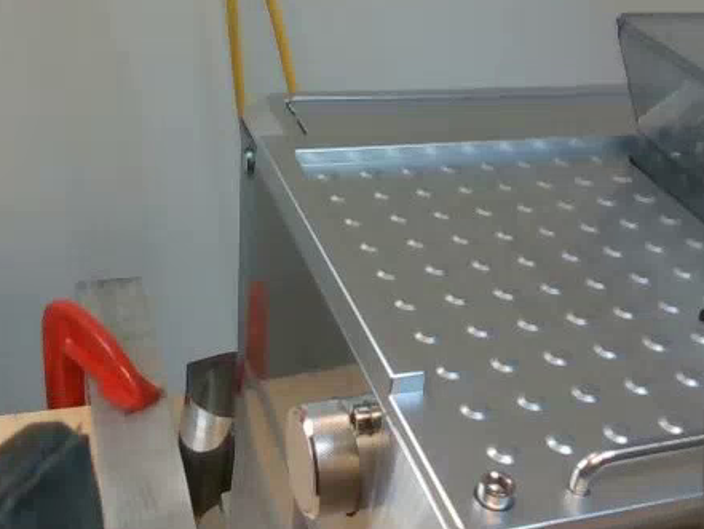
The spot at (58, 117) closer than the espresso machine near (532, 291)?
No
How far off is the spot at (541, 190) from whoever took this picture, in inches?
15.3 in
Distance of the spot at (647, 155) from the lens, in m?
0.412 m
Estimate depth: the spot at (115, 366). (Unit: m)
0.705 m
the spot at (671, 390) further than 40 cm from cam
No
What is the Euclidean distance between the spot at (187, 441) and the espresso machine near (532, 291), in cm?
38.6 cm
